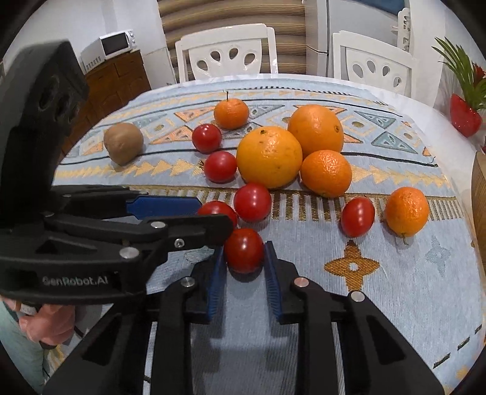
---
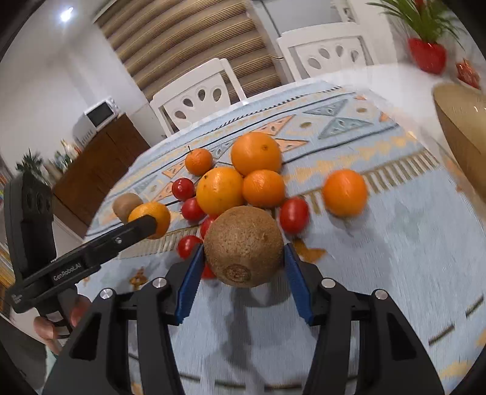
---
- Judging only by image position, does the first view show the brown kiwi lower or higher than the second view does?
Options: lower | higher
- higher
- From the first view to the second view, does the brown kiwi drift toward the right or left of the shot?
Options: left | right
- right
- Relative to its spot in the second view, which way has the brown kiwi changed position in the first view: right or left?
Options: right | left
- left
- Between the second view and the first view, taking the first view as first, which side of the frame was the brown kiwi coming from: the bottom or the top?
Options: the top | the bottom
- the top
